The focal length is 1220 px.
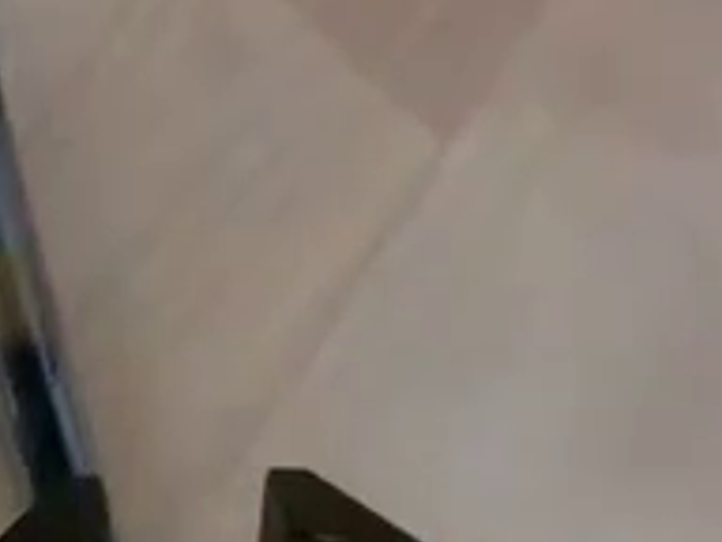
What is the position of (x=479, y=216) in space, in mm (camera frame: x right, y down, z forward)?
(14, -7, 164)

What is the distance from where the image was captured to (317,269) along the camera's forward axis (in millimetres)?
153

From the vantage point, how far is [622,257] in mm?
175

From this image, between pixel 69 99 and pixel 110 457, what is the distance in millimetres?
42

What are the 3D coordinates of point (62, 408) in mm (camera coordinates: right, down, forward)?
(-33, 15, 132)

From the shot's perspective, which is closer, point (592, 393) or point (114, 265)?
point (114, 265)

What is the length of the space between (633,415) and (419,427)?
33 mm

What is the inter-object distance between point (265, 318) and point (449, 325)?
2.6 centimetres

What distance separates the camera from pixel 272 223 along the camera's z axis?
150mm

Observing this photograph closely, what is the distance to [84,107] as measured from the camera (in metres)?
0.138

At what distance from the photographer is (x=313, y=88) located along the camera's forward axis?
0.497 ft

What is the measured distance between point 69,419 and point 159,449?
0.015 m

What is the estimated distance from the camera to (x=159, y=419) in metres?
0.144

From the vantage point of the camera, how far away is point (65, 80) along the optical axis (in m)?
0.136

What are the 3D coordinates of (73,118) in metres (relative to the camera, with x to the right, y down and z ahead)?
(-0.033, -0.018, 0.137)

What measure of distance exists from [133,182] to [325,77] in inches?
1.09

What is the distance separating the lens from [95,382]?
140 mm

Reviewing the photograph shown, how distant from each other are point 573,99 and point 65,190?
2.72 inches

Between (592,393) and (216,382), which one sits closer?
(216,382)

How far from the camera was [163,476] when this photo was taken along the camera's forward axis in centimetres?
14.5
